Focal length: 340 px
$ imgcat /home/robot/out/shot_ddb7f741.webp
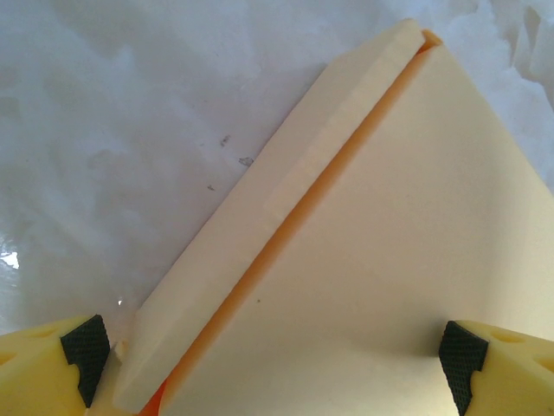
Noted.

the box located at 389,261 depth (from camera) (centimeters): 8
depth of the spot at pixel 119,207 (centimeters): 10
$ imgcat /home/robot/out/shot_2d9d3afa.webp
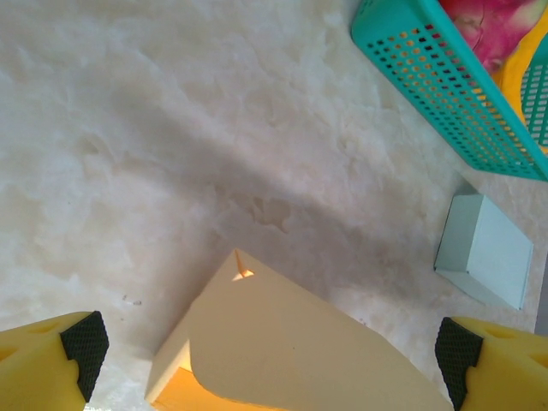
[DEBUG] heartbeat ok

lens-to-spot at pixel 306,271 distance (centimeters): 31
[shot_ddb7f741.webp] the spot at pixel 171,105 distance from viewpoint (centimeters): 10
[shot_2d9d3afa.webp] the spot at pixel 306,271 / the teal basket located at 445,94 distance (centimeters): 23
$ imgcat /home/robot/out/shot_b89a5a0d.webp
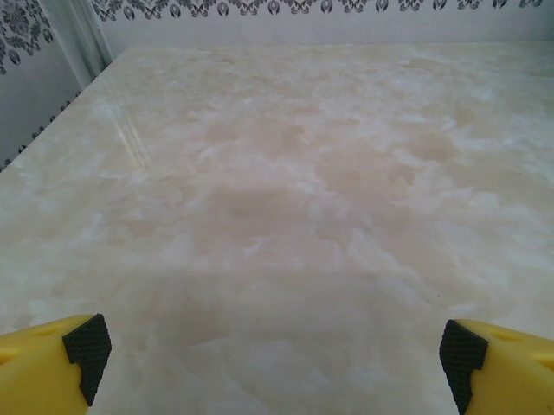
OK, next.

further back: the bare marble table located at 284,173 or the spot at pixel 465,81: spot at pixel 465,81
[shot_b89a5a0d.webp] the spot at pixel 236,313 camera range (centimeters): 18
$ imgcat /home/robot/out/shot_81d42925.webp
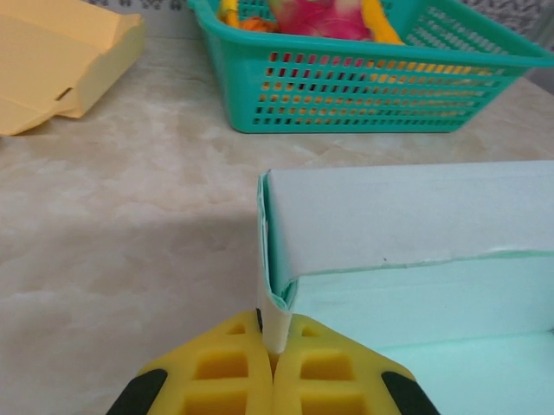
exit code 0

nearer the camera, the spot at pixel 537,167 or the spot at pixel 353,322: spot at pixel 537,167
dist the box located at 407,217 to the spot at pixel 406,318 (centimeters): 8
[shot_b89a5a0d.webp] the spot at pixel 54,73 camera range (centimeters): 40
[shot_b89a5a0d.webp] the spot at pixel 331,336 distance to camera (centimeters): 17
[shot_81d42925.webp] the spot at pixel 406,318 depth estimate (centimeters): 14
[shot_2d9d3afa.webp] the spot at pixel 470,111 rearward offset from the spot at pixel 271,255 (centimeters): 5
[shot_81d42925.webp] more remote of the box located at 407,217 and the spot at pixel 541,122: spot at pixel 541,122
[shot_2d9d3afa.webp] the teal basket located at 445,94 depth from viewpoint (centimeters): 34
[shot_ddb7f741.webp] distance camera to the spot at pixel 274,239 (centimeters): 7
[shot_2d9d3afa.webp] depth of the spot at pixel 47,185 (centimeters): 21
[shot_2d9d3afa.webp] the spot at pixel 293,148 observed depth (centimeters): 31
